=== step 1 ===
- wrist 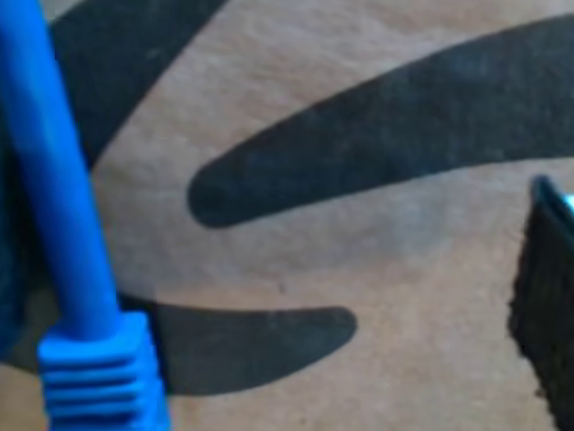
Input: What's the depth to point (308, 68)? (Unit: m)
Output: That's 0.096 meters.
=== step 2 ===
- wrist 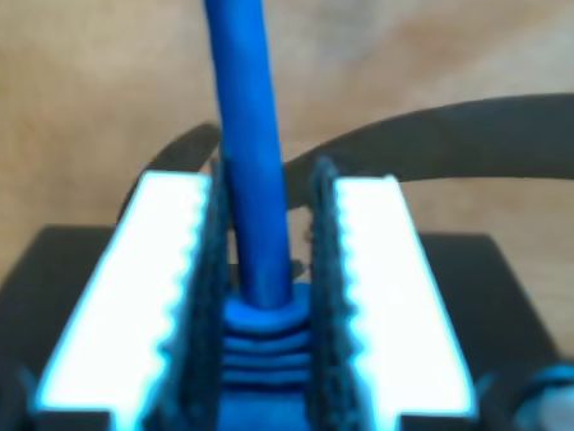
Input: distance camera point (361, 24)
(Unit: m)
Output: Around 0.187 meters.
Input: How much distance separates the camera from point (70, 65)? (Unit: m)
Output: 0.202 meters from the camera.
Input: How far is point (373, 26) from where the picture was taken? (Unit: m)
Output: 0.187 meters.
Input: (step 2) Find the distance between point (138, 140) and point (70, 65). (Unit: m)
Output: The distance is about 0.026 meters.
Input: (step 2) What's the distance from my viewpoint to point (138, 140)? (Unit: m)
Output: It's about 0.208 meters away.
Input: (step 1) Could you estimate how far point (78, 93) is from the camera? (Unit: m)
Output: The depth is 0.094 meters.
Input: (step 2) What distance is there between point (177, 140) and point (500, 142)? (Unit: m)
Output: Straight line: 0.084 meters.
